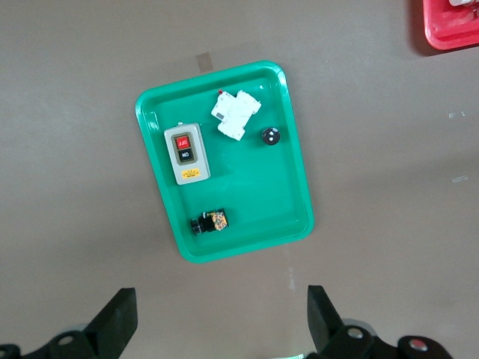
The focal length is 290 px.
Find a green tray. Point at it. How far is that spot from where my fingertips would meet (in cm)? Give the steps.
Where the fingertips would meet: pixel (223, 292), depth: about 16.4 cm
Green tray: pixel (277, 217), depth: about 57.2 cm
Forward = object depth - fingertip depth = 57.2 - 16.4 = 40.8 cm
Right of the fingertips: about 8.0 cm
Down from the fingertips: about 0.6 cm
Total distance = sqrt(forward^2 + right^2 + down^2) = sqrt(40.8^2 + 8.0^2 + 0.6^2) = 41.6 cm
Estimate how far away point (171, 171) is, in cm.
53.5
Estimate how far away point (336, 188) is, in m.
0.563
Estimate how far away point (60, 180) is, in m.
0.547
